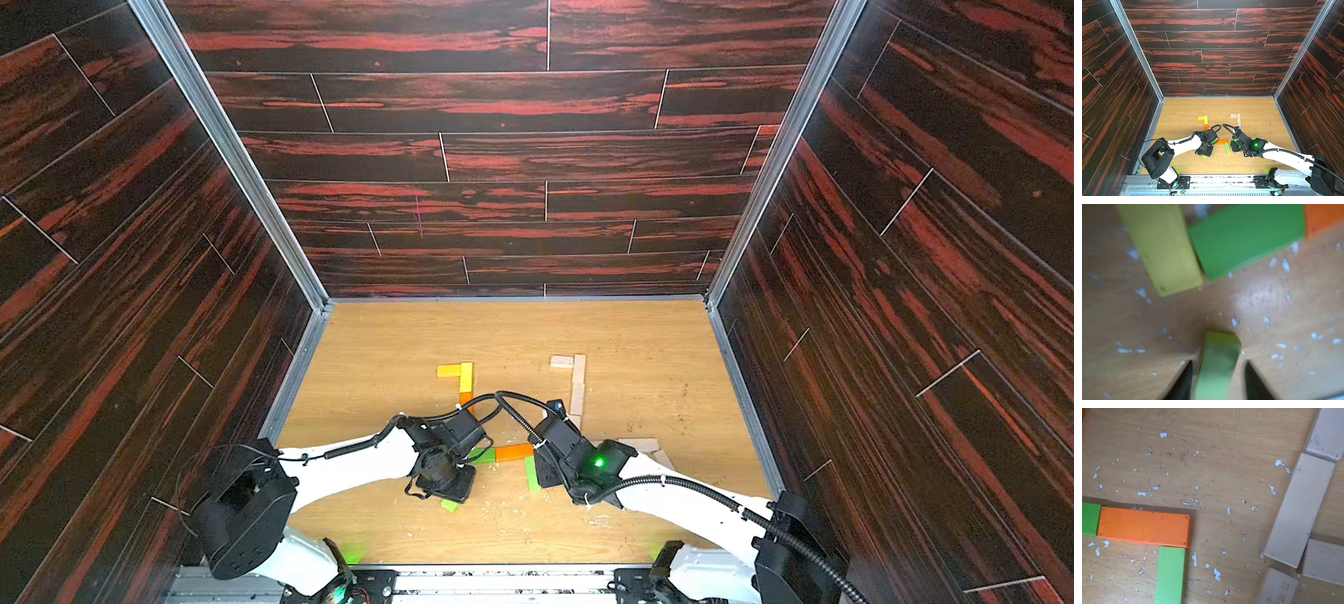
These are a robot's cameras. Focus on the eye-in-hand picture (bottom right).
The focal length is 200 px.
**Question:** Report the point-to-point distance between the coloured planks at (1144, 529) and the green leg at (1169, 592). Tell me briefly.
**Answer:** Roughly 5.8 cm.

**Question:** The coloured planks at (1144, 529): how long? Tell me briefly.
**Answer:** Somewhere around 9.1 cm.

